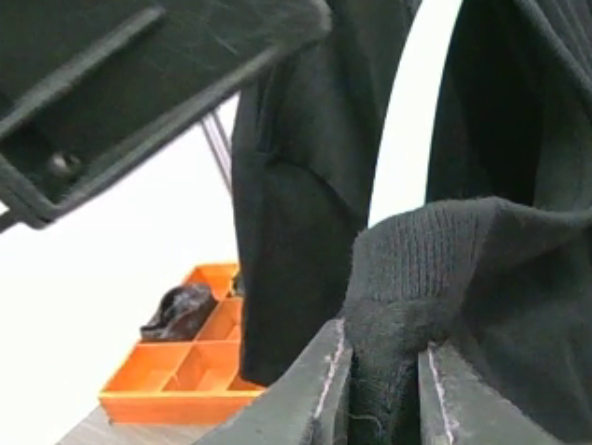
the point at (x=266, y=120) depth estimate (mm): 413
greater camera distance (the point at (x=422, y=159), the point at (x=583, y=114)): point at (x=583, y=114)
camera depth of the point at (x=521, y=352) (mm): 168
